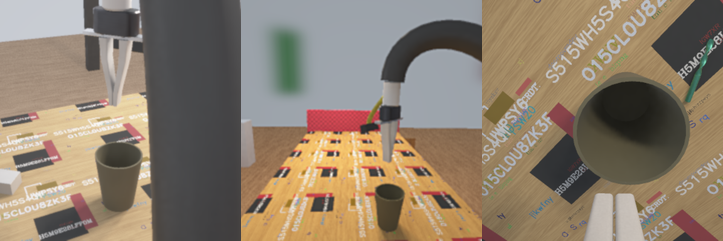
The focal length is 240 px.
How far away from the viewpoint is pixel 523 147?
0.317 metres

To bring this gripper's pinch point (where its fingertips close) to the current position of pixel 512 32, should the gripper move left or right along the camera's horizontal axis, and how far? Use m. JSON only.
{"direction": "left", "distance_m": 0.103}

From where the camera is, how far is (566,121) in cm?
30.2

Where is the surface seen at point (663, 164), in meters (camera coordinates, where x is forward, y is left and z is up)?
(0.198, -0.050, -0.036)

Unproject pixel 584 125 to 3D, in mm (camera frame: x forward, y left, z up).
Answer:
(205, 16, -5)

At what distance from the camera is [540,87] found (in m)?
0.289

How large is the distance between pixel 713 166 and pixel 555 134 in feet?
0.683

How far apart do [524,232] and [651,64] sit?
0.304 metres

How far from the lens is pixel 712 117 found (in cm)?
28.9

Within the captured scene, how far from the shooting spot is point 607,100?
0.285 m

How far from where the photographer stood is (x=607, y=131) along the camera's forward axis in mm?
257

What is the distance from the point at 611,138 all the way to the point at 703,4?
16.8cm

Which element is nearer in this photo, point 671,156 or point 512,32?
point 671,156

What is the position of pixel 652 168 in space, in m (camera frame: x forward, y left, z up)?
(0.203, -0.043, -0.040)

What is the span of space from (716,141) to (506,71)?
268 millimetres

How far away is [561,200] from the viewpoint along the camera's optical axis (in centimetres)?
34.3

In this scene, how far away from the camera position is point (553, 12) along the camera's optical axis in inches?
10.24

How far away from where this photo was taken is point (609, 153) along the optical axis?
0.739 ft

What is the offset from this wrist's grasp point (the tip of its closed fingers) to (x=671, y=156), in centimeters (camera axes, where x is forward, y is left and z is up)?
(10.6, -5.2, 0.8)

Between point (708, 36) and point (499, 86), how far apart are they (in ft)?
0.800

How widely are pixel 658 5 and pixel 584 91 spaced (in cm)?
12.3
